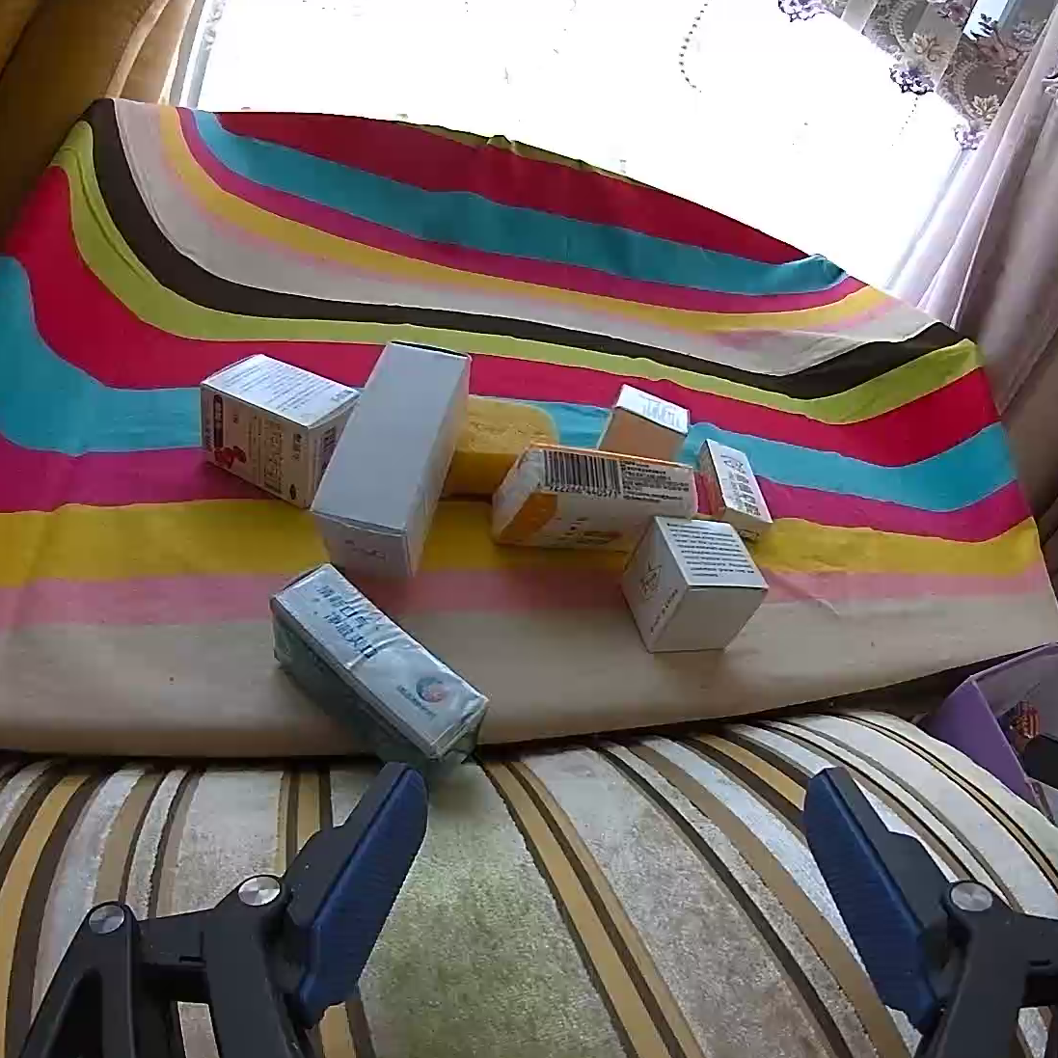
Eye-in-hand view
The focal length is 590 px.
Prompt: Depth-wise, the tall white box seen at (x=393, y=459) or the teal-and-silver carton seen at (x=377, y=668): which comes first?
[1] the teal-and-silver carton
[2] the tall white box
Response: 1

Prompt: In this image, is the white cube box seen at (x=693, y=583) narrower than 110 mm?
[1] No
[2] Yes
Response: 2

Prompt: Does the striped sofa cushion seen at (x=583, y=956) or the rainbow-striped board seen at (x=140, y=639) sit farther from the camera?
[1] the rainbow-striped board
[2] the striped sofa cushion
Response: 1

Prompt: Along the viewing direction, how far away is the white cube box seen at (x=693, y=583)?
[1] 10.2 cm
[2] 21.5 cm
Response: 2

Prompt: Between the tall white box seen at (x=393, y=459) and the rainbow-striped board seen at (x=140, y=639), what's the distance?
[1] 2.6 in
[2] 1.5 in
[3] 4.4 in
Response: 3

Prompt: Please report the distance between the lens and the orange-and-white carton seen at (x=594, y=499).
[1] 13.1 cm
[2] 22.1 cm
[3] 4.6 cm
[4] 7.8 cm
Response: 2

